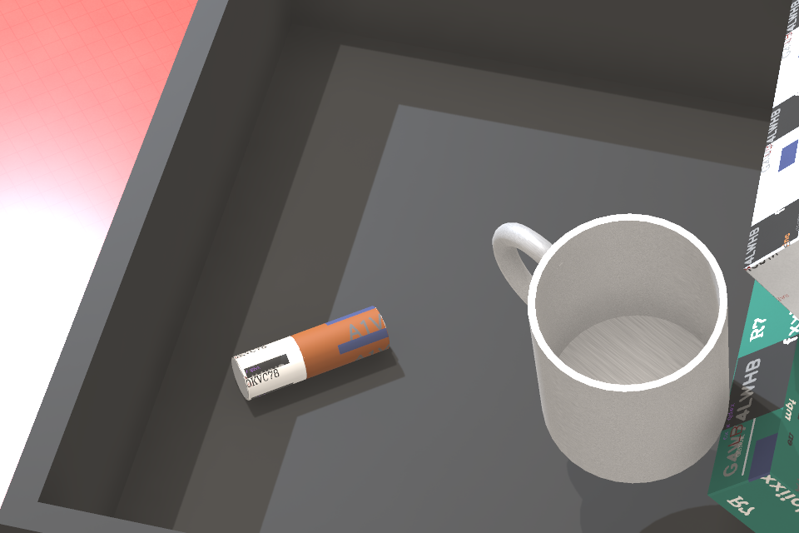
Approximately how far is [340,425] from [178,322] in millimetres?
92

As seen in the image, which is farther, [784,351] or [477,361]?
[477,361]

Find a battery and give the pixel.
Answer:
(310, 352)

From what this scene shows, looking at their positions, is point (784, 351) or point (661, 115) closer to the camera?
point (784, 351)

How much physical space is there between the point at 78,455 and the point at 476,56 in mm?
352

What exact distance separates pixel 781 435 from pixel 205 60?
30.7 cm

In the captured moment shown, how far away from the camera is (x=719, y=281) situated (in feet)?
4.078

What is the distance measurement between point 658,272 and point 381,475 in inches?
6.51

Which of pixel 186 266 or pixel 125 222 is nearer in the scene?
pixel 125 222

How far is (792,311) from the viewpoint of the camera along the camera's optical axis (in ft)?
4.197

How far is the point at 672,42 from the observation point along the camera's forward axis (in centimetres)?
147.8

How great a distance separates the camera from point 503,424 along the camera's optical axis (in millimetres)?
1386

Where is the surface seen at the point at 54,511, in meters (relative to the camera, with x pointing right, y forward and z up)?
(-0.137, 1.219, -0.097)

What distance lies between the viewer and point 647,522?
135.3 cm

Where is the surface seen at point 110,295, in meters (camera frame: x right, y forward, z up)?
(-0.121, 1.285, -0.012)

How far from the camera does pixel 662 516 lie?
1.355 metres

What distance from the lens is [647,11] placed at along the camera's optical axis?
57.68 inches

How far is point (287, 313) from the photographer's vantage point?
1.425 metres
